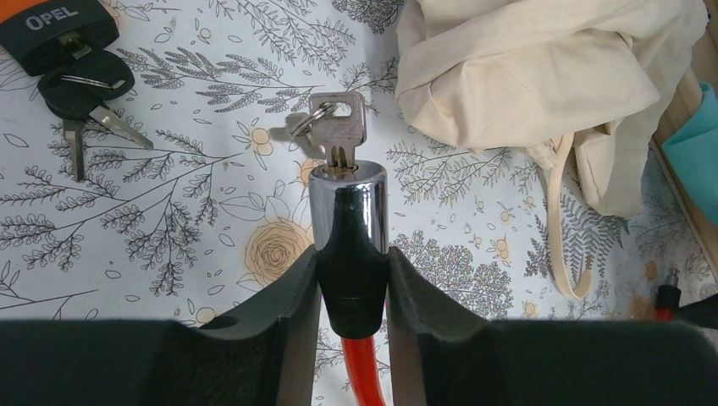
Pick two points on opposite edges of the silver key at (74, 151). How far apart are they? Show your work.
Physical size ≈ 2.8 cm
Opposite edges: (74, 120), (74, 176)
Size in the image = 176 - 120 = 56 px
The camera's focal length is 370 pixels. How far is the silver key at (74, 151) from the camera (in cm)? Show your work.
Depth = focal length * physical size / size in the image = 370 * 2.8 / 56 = 18.5 cm
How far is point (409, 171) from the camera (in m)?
0.26
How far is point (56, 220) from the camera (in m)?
0.17
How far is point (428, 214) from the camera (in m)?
0.27
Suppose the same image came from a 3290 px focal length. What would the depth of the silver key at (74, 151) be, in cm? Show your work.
Depth = focal length * physical size / size in the image = 3290 * 2.8 / 56 = 164.5 cm
